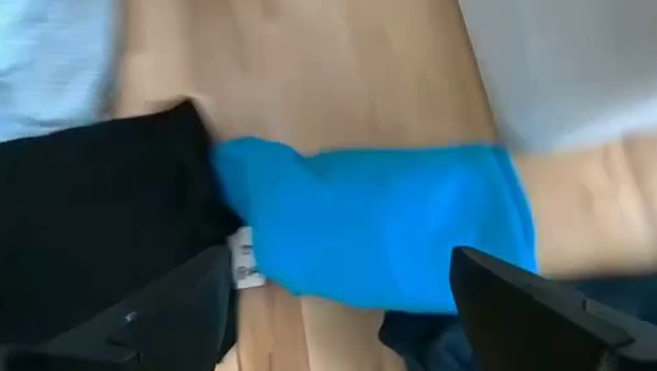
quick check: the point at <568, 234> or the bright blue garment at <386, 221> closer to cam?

bright blue garment at <386, 221>

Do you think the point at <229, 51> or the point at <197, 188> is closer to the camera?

point at <197, 188>

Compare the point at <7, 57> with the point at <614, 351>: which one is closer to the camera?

point at <614, 351>

